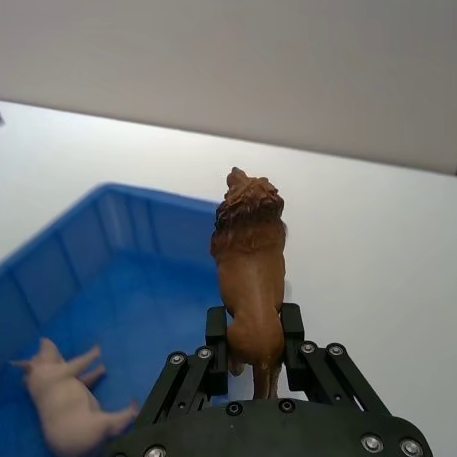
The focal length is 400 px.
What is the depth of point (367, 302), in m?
0.338
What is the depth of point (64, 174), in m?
0.516
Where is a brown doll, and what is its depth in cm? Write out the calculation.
Location: (249, 267)
Edges: (219, 282), (284, 283)
Span in pixels = √((284 - 219)² + (283 - 282)²) = 65 px
True span ≈ 2.7 cm
Depth = focal length · true span / span in pixels = 400 · 2.7 / 65 = 16.6 cm
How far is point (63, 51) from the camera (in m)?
0.622
